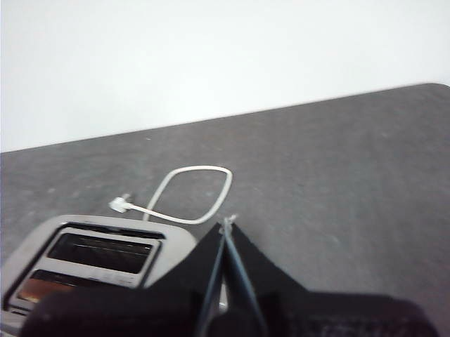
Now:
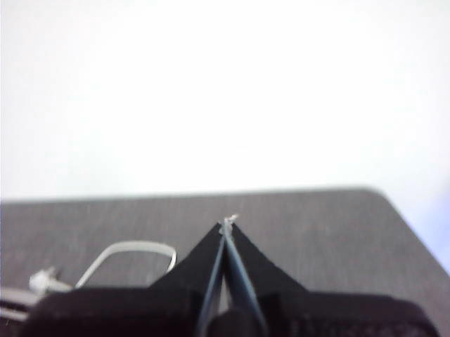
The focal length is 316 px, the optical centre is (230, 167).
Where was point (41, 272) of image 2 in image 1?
[117, 199]
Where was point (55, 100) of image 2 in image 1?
[94, 38]
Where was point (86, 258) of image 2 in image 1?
[154, 183]
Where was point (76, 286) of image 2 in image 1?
[150, 206]
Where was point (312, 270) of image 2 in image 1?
[366, 176]
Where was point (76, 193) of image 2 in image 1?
[134, 126]
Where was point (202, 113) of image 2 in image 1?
[238, 25]
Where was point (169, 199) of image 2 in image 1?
[218, 121]
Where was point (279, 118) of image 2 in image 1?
[324, 15]
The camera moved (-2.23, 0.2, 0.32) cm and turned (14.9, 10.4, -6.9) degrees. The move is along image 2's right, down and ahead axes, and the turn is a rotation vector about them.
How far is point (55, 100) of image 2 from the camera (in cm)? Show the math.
In image 1: (94, 38)
Lens distortion: small
Corrected for the turn = (94, 38) rotated by (-14.9, -10.4, 6.9) degrees = (46, 100)
Parallax in x = 46 − 55 = -9 px, too small to triangulate
Depth by eye ≈ 68.5 cm
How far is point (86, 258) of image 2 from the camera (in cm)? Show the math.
In image 1: (154, 183)
Lens distortion: small
Corrected for the turn = (154, 183) rotated by (-14.9, -10.4, 6.9) degrees = (77, 258)
Parallax in x = 77 − 86 = -9 px, too small to triangulate
Depth by eye ≈ 62.9 cm
